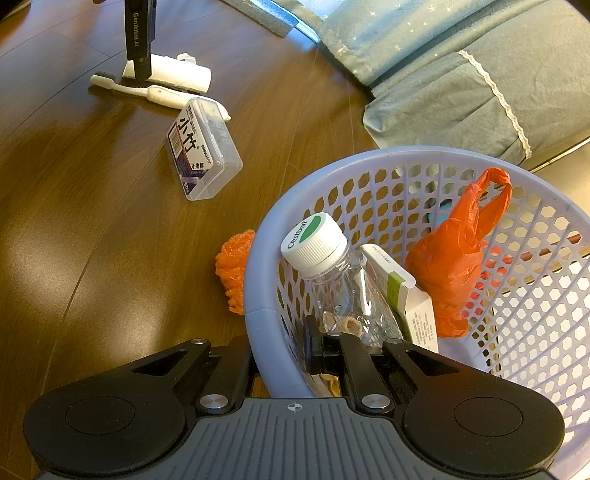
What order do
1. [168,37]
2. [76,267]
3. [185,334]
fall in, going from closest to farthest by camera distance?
1. [76,267]
2. [185,334]
3. [168,37]

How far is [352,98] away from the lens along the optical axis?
781mm

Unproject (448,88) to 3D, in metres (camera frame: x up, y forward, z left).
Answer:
(0.447, 0.581, -0.448)

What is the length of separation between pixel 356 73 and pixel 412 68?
0.211 metres

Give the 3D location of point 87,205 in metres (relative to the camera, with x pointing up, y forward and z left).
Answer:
(0.037, 0.197, 0.187)

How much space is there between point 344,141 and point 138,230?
49.6 centimetres

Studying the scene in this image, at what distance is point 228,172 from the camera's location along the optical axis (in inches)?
9.96

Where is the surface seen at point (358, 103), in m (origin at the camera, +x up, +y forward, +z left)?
(0.466, 0.787, -0.220)

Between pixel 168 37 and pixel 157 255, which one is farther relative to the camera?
pixel 168 37

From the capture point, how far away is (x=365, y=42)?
0.741 meters

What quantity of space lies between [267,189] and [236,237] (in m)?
0.121

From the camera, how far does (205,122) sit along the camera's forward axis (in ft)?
0.774

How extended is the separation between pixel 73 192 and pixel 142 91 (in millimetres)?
163

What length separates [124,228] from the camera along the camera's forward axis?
0.215 meters

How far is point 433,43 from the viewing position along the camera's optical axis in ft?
2.193

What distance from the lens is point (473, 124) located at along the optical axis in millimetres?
576

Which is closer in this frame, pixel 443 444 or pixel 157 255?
pixel 443 444

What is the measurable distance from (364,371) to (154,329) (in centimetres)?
19.6

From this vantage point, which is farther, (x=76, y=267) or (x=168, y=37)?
(x=168, y=37)

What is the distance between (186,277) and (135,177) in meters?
0.116

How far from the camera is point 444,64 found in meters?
0.585

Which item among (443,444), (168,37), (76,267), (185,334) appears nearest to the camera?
(443,444)

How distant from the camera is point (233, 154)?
246 mm
